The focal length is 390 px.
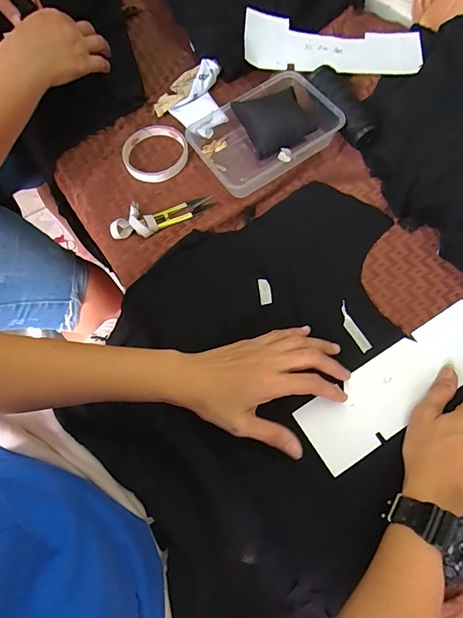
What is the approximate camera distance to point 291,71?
0.516 metres

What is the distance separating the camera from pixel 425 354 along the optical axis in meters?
0.418

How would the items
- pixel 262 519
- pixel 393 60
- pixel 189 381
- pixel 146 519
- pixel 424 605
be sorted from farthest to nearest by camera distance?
pixel 393 60
pixel 146 519
pixel 262 519
pixel 189 381
pixel 424 605

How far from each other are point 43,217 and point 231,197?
105.8 centimetres

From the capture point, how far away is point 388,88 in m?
0.514

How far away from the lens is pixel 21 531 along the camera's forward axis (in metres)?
0.264

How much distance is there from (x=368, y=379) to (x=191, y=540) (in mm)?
271

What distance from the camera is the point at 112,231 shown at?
1.536 feet

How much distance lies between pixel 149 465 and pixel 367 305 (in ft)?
1.013

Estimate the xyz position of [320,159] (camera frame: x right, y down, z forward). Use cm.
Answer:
(11.7, -19.6, 51.5)

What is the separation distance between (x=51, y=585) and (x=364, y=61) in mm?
669

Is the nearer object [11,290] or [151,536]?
[151,536]

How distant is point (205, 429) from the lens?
0.423 m

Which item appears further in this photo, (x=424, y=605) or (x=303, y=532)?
(x=303, y=532)

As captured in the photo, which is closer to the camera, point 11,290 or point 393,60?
point 393,60

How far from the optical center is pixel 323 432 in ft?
1.296

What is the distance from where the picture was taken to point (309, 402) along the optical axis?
1.333ft

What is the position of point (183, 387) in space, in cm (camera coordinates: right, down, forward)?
(-4.4, 7.2, 36.3)

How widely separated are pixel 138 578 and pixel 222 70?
62.7cm

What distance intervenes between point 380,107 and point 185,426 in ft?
1.506

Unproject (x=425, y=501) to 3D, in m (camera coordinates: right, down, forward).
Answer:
(0.159, 0.158, 0.321)

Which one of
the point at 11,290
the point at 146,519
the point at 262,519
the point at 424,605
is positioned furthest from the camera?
the point at 11,290

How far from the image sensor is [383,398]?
40.6cm
